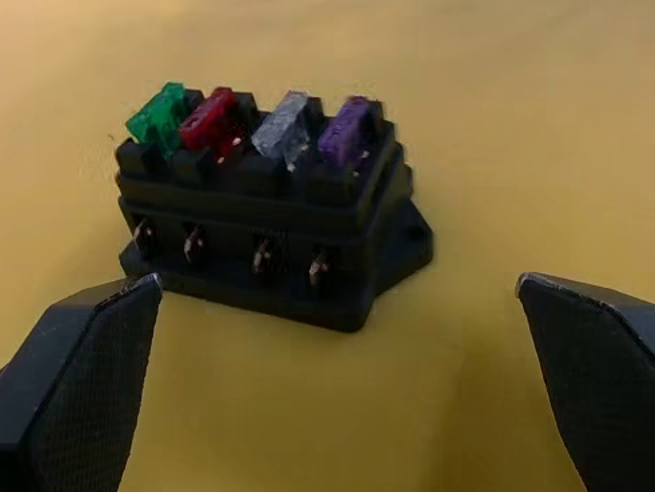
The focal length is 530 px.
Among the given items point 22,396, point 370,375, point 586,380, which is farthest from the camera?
point 370,375

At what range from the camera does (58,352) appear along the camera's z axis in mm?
64

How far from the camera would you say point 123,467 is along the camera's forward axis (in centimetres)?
7.8

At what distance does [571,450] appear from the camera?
8.6cm

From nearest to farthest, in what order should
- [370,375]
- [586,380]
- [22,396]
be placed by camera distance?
[22,396] < [586,380] < [370,375]

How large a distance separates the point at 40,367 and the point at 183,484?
0.041 meters

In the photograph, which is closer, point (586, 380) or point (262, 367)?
point (586, 380)

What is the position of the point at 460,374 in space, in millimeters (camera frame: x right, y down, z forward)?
(26, 26, 107)

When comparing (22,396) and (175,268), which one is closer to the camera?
(22,396)

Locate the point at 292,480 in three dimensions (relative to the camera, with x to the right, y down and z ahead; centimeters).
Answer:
(-0.7, 4.3, 9.5)

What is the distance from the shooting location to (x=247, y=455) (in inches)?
3.84

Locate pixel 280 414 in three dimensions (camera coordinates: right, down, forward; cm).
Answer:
(-1.0, 3.4, 10.5)

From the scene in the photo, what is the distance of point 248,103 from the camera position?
0.126m

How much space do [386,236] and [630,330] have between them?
0.061m

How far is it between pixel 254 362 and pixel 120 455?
0.042 metres

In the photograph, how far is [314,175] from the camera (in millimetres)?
109

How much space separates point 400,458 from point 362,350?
0.026m

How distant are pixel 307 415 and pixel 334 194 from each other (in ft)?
0.149

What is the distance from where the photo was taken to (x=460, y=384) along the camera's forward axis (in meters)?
0.105

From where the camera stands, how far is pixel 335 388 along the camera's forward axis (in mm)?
109

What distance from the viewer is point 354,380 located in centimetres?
11.0

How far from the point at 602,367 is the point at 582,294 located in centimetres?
1.2

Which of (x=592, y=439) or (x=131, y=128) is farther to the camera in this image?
(x=131, y=128)
